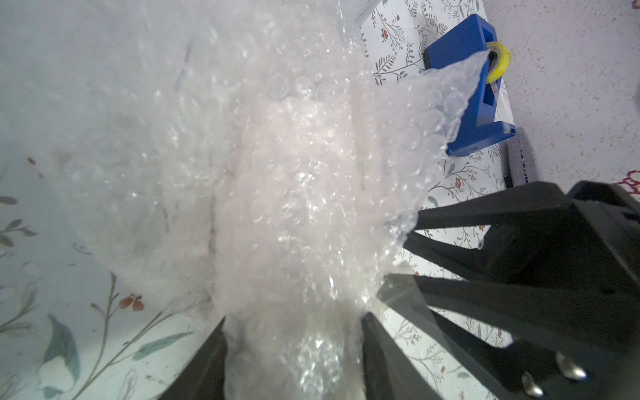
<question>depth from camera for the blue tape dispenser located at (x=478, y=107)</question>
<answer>283mm</answer>
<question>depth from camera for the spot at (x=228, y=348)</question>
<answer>77mm</answer>
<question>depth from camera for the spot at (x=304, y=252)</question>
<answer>80mm</answer>
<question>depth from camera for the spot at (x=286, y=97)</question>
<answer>85mm</answer>
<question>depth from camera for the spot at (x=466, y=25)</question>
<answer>290mm</answer>
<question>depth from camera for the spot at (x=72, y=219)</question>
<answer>113mm</answer>
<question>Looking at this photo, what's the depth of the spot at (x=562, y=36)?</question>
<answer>452mm</answer>
